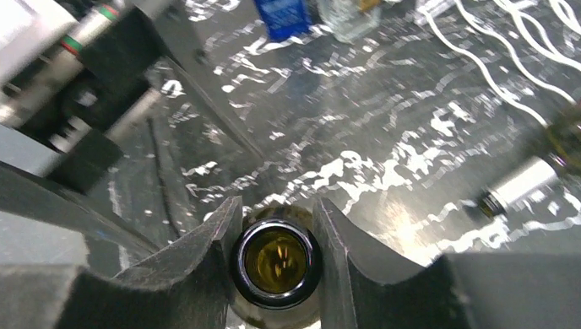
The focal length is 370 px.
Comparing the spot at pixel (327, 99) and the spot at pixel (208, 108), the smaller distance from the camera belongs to the spot at pixel (208, 108).
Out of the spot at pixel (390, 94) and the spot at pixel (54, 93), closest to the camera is the spot at pixel (54, 93).
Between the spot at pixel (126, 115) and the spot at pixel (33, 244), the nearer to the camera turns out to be the spot at pixel (126, 115).
